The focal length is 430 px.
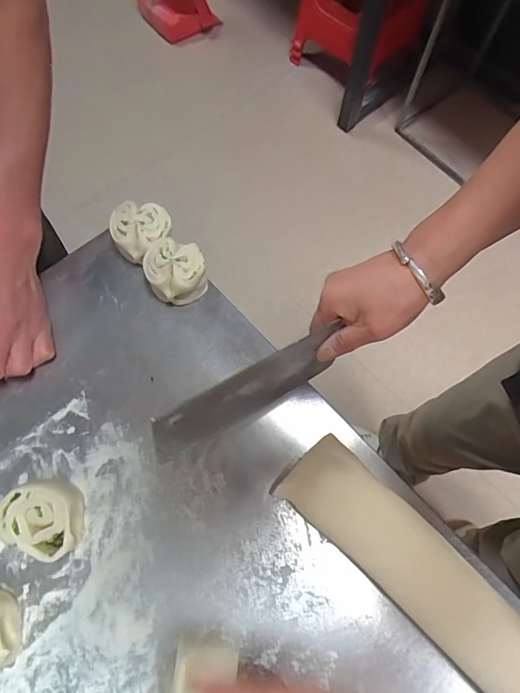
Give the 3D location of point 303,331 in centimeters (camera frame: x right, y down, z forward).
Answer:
(12.7, -4.4, 125.1)

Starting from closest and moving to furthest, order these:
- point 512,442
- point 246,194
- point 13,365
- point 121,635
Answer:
point 121,635 < point 13,365 < point 512,442 < point 246,194

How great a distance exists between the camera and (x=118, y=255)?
48.4 cm

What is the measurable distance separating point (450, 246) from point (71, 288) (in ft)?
1.245

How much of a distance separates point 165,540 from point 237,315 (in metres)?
0.229

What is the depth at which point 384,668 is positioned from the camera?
0.354 meters

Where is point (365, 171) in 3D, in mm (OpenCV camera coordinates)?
(351, -584, 1434)

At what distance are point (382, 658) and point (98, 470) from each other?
295 millimetres

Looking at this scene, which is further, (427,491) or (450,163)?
(450,163)

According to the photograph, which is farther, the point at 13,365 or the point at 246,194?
the point at 246,194

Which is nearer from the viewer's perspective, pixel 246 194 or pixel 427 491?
pixel 427 491

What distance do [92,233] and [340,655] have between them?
1530 millimetres

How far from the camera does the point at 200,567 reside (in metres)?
0.381

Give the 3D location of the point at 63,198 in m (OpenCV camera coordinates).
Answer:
(-0.662, -0.496, 1.440)

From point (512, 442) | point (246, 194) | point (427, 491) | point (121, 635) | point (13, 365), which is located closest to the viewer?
point (121, 635)

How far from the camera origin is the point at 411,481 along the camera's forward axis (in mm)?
901

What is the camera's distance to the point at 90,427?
0.420 metres

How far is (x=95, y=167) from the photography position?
4.692ft

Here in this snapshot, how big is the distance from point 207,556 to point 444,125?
160.4cm

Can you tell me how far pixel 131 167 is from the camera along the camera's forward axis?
1.450m

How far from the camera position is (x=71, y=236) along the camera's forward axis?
1.508 metres

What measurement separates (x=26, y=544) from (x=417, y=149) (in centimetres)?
162.1

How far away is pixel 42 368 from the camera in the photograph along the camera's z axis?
1.438 feet
